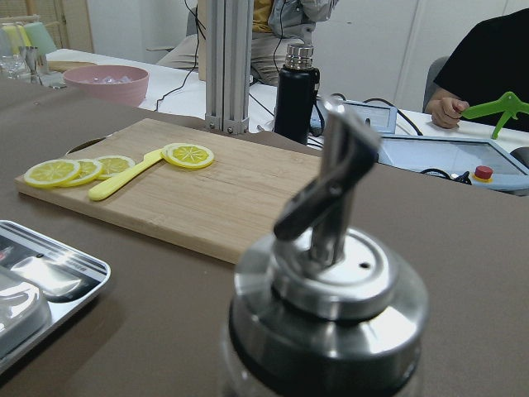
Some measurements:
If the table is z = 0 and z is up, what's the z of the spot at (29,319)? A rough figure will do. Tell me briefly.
Its height is 36 millimeters.
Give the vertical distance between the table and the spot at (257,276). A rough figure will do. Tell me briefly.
It's 168 millimeters up.
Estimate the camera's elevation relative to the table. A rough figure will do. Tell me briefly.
It's 238 millimeters up.
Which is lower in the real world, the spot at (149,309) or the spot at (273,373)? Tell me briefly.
It's the spot at (149,309).
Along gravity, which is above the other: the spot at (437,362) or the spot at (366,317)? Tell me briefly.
It's the spot at (366,317).
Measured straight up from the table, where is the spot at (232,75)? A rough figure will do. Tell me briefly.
Its height is 92 millimeters.
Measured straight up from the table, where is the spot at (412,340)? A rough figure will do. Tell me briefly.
Its height is 166 millimeters.
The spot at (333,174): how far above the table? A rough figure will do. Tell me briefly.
It's 199 millimeters up.
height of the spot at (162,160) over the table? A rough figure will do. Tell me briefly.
It's 16 millimeters up.
